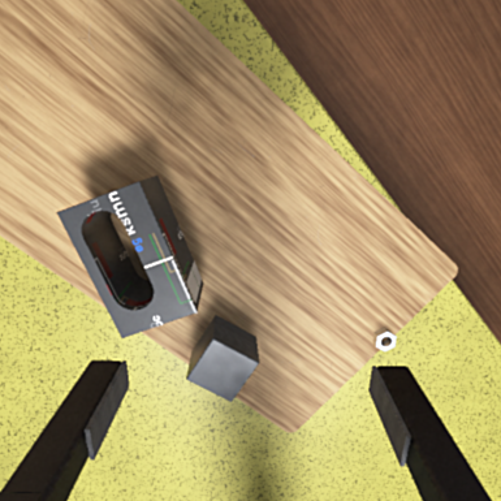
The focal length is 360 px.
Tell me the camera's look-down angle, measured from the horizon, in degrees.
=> 74
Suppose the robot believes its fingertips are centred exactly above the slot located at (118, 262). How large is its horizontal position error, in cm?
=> 9.3
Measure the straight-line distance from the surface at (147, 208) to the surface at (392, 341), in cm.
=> 27.3
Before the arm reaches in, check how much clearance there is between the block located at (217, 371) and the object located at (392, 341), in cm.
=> 12.3
